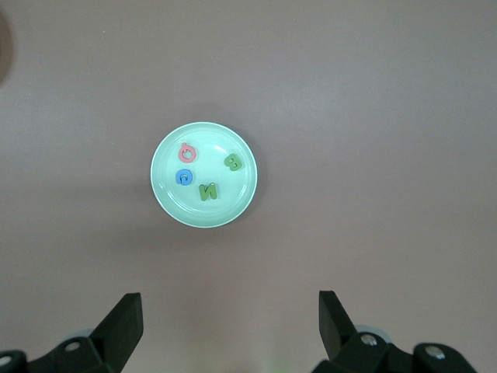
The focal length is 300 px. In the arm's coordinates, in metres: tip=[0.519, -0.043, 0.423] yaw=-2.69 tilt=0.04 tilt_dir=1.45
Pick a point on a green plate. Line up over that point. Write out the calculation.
Green plate: pixel (210, 144)
Spot straight below the gripper: (247, 185)
Gap right in the image ≈ -0.072 m
Gap up in the image ≈ 0.079 m
Image right, in the arm's axes = (cos(yaw), sin(yaw)) = (cos(-2.69), sin(-2.69)) = (-0.900, -0.436)
Image up, in the arm's axes = (-sin(yaw), cos(yaw)) = (0.436, -0.900)
Move = gap right × image right + gap up × image up = -0.072 × (-0.900, -0.436) + 0.079 × (0.436, -0.900) = (0.099, -0.040) m
New position = tip + move = (0.519, -0.043) + (0.099, -0.040) = (0.618, -0.083) m
Distance to move = √(0.099² + (-0.040)²) = 0.107 m
Lined up before moving (within 0.02 m)? 0.107 ≥ 0.02, so no
